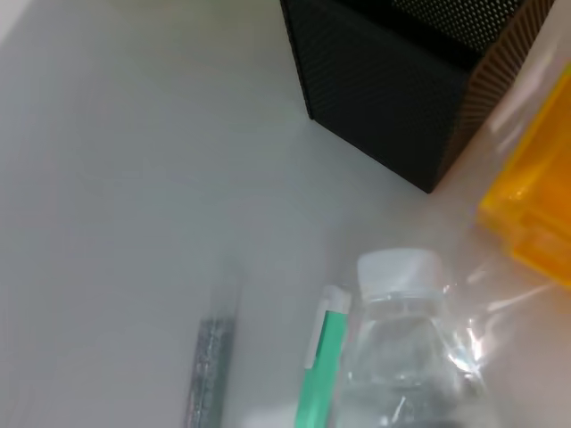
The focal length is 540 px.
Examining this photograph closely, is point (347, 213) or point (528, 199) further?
point (347, 213)

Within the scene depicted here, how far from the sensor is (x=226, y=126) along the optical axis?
10.79 inches

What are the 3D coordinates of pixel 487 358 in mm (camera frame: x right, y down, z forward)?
(82, 60, 227)

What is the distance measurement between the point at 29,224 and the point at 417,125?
19.6 cm

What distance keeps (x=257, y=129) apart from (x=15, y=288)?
0.141 meters

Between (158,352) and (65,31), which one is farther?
(65,31)

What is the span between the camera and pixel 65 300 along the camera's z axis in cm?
25.9

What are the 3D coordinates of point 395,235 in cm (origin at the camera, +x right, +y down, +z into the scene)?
(4.8, 0.9, 24.7)

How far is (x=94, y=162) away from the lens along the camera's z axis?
0.913ft

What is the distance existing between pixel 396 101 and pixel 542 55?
0.117 meters

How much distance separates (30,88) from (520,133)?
253 mm

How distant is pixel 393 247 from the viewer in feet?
0.806

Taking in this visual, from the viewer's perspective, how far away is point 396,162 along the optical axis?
0.794ft

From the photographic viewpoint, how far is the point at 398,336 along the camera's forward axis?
234 mm

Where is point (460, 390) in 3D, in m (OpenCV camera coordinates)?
(0.070, 0.072, 0.224)

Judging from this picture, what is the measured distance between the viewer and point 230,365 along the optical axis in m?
0.240

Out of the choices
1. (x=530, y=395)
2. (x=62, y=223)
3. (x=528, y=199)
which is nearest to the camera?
(x=528, y=199)

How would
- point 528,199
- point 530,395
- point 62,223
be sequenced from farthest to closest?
1. point 62,223
2. point 530,395
3. point 528,199

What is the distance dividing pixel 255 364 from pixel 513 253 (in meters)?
0.117

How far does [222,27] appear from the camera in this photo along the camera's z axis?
29.1 centimetres

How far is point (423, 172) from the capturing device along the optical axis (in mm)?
232

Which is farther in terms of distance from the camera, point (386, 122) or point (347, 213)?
point (347, 213)
